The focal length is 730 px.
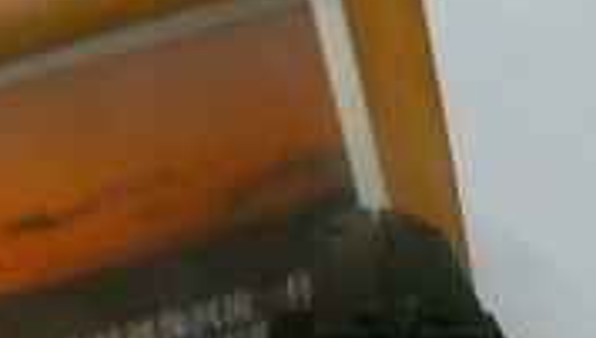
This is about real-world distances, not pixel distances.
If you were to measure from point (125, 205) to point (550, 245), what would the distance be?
0.17m

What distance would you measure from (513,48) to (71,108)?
242mm

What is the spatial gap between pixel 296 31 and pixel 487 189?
5.72 inches

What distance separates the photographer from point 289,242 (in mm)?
139

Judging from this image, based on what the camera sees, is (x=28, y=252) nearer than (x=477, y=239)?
Yes

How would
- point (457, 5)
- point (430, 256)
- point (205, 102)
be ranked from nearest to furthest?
point (430, 256) → point (205, 102) → point (457, 5)

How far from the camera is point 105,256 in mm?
131

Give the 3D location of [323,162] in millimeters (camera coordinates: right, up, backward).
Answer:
(5, 1, -134)

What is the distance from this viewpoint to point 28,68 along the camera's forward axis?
0.379 feet

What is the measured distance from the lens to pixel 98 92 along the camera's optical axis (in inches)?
4.69

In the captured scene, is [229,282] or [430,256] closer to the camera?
[430,256]

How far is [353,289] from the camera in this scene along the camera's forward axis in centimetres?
8.4

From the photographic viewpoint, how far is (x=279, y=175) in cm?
13.2

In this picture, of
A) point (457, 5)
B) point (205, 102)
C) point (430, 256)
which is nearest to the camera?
point (430, 256)

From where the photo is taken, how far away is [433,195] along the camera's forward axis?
0.14 metres

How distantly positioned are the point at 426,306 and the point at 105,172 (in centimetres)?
6.6

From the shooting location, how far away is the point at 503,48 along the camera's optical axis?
31.9 centimetres

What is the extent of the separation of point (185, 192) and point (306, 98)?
0.03 metres

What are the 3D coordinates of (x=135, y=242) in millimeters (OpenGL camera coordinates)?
(-29, -13, -131)

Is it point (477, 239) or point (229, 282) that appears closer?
point (229, 282)

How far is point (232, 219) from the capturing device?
0.437 feet

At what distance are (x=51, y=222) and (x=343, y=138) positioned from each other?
0.176ft

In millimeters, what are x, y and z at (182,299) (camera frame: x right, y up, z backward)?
(-22, -25, -137)
